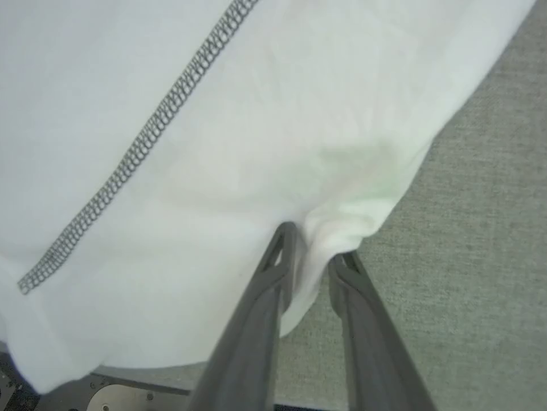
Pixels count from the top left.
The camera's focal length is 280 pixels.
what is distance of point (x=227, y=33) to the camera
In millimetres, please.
94mm

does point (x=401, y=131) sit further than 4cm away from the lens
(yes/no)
yes

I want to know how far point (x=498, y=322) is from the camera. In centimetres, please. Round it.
9cm

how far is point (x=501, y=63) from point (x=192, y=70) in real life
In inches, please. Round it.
4in

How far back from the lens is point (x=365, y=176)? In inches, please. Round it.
3in

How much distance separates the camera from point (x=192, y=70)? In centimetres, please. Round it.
10cm

